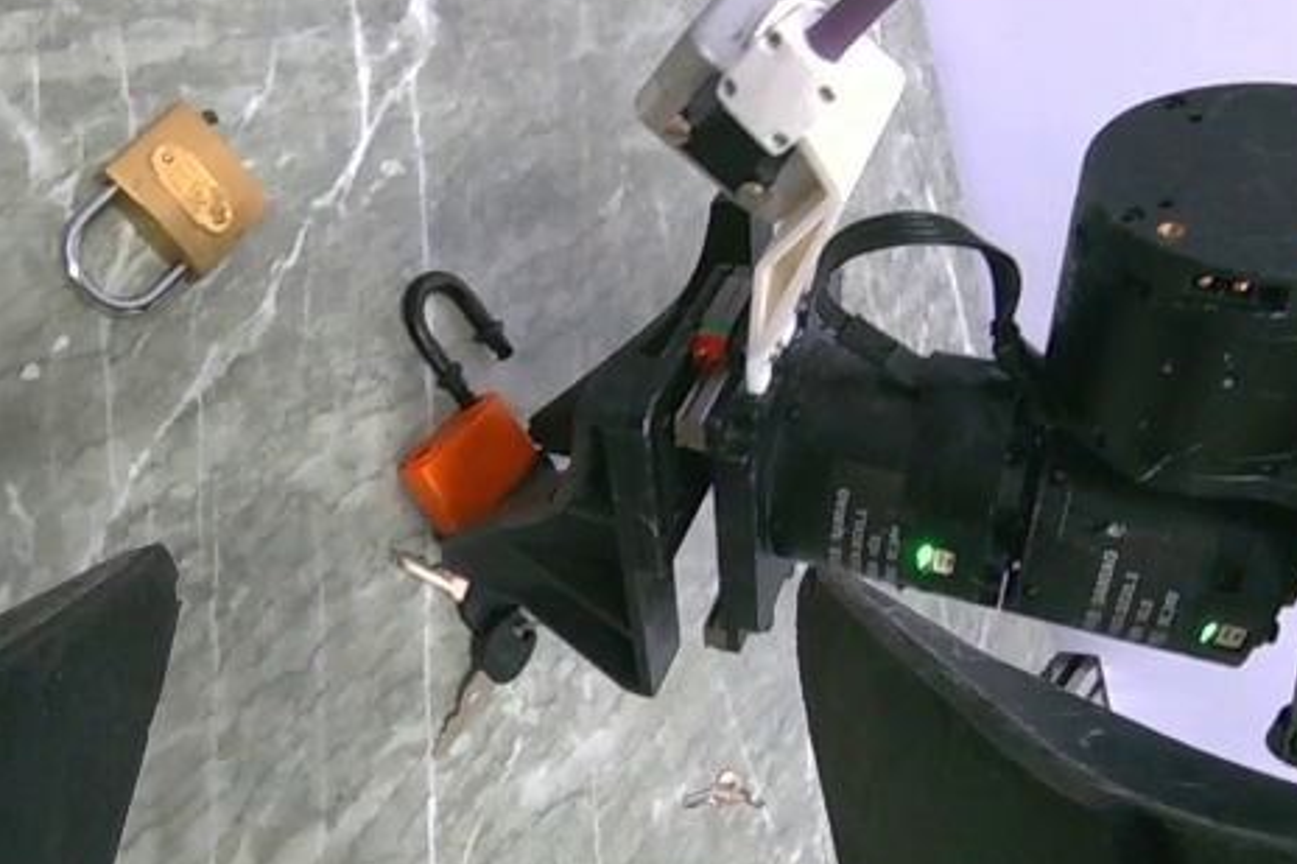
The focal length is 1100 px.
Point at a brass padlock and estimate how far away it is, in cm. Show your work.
Pixel: (180, 174)
Opposite edges: (83, 293), (228, 149)
Size in pixels = √((228 - 83)² + (293 - 149)²) = 204 px
Actual size ≈ 5.5 cm
Distance from the camera = focal length · actual size / size in pixels = 1100 · 5.5 / 204 = 29.7 cm
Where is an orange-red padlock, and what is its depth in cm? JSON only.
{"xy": [471, 462], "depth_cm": 34.5}
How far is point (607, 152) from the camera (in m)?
0.42
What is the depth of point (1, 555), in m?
0.26
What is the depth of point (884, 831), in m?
0.11
